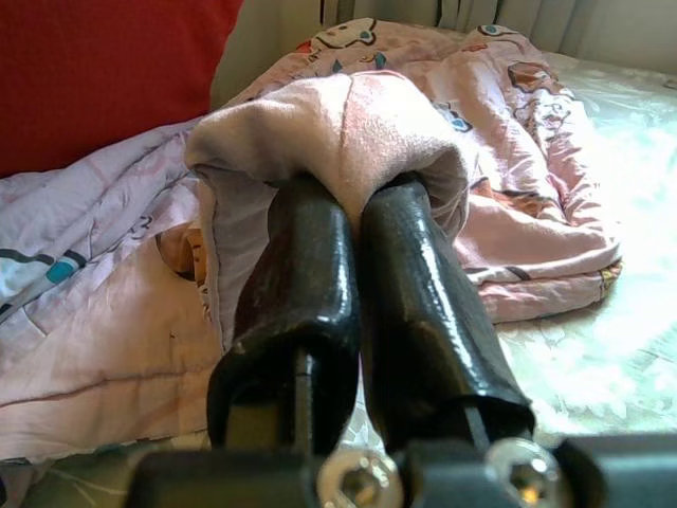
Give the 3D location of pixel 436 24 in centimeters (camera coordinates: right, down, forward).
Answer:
(31.3, -69.4, 129.4)

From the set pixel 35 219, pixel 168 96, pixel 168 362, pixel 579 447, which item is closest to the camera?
pixel 579 447

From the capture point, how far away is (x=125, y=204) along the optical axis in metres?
0.541

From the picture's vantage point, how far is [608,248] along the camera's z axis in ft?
1.700

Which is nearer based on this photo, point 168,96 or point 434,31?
point 168,96

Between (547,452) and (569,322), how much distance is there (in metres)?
0.507

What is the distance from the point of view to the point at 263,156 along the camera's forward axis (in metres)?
0.085

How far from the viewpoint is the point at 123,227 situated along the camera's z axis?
525 millimetres

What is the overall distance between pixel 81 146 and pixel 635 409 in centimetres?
73.1

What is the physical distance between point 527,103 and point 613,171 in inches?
8.45

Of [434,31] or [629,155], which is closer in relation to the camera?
[629,155]

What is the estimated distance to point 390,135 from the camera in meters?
0.078

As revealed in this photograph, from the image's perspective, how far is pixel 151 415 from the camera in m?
0.348

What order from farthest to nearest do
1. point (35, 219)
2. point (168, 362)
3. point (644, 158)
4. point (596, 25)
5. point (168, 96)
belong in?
point (596, 25) > point (644, 158) > point (168, 96) > point (35, 219) > point (168, 362)

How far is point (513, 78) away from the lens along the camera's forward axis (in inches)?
36.16

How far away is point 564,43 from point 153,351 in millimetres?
1367

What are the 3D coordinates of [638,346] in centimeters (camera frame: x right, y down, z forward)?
(35.3, 11.1, 48.7)

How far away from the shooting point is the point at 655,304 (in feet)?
1.768

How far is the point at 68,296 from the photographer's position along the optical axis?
0.435 metres

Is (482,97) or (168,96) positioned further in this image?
(482,97)

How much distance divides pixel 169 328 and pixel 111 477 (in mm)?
126

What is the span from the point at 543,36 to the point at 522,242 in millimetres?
1013

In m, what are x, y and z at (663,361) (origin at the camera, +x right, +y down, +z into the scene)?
(0.373, 0.125, 0.475)
